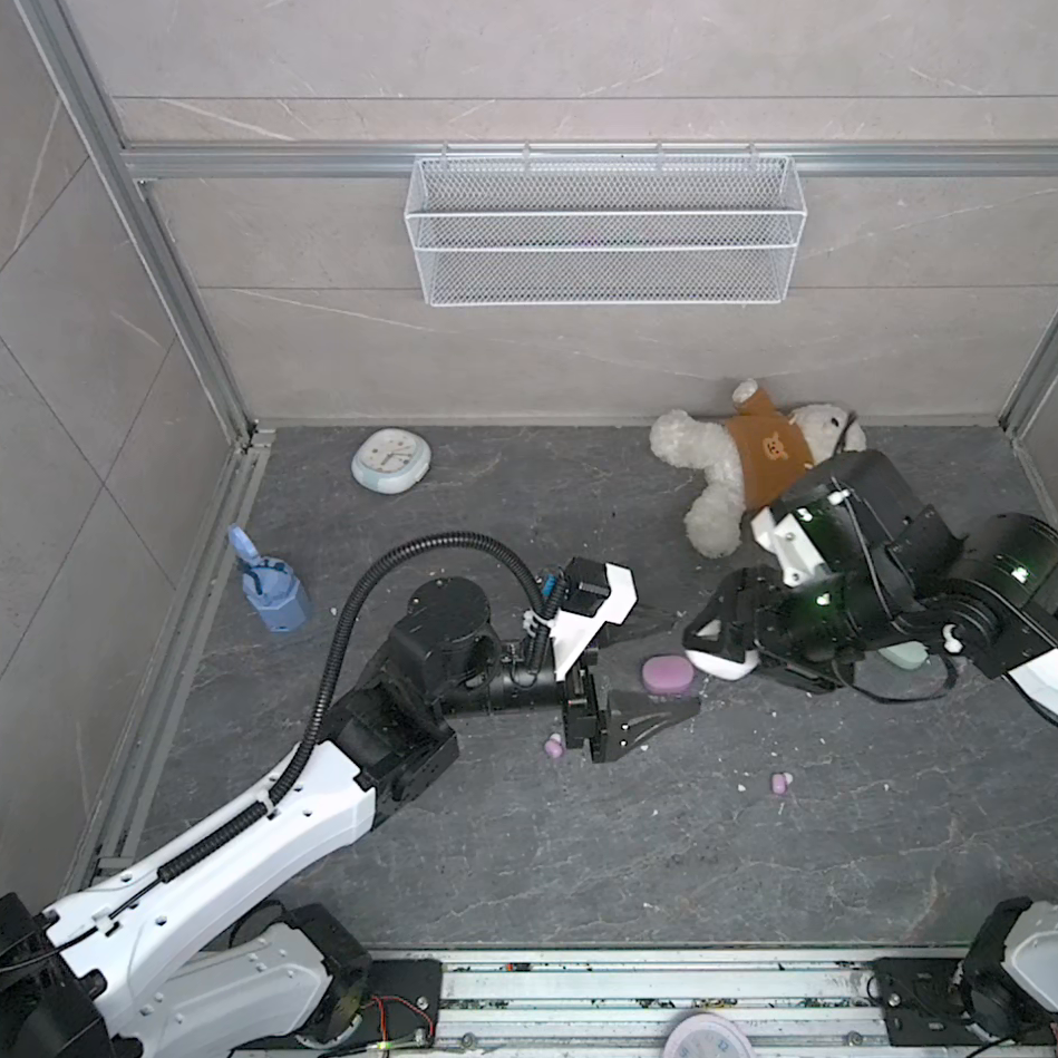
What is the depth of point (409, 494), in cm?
114.1
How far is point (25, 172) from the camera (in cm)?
82.0
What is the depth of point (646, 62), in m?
0.866
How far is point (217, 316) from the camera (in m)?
1.115
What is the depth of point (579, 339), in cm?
114.9
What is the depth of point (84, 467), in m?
0.903
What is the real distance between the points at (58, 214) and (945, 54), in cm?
95.0
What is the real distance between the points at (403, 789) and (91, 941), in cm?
18.9
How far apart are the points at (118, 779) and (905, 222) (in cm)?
115.6
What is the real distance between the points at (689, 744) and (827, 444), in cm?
44.2
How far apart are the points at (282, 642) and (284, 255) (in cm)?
49.2
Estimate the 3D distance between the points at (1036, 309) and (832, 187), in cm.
35.9
